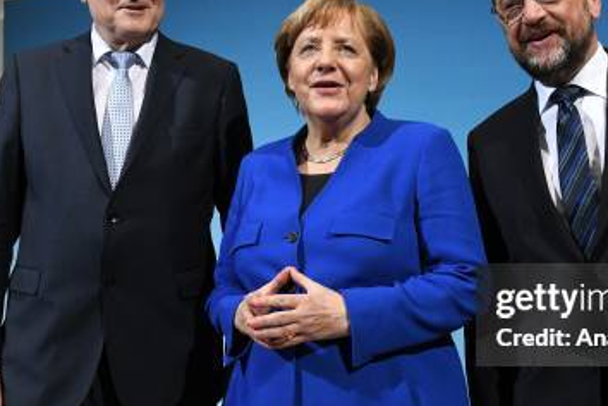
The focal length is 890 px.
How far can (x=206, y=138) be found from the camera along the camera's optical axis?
178cm

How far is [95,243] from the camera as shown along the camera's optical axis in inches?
66.1

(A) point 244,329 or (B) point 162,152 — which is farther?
(B) point 162,152

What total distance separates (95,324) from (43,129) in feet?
1.28

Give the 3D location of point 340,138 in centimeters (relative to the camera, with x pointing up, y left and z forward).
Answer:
(11, -6, 151)

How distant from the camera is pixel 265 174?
1498 mm

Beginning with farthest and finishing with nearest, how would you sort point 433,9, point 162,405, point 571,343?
point 433,9 > point 162,405 > point 571,343

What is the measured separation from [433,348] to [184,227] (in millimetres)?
582

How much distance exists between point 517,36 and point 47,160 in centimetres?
91

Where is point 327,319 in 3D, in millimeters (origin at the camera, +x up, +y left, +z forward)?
(-167, -34, 1281)

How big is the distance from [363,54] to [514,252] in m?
0.41

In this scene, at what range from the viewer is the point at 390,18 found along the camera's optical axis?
5.22 m

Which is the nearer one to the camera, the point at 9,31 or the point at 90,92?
the point at 90,92

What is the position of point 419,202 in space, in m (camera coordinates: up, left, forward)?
(0.00, -0.18, 1.38)

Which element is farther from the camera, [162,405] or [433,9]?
[433,9]

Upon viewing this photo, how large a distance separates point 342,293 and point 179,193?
0.53 metres

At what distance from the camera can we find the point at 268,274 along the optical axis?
1.38 meters

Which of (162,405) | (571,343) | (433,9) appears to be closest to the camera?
(571,343)

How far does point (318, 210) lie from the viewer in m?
1.38

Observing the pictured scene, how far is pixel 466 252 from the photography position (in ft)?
4.38

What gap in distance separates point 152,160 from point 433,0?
3.76 meters

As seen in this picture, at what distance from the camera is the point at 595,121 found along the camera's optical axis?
1.45 metres

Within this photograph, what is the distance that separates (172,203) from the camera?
1709 millimetres
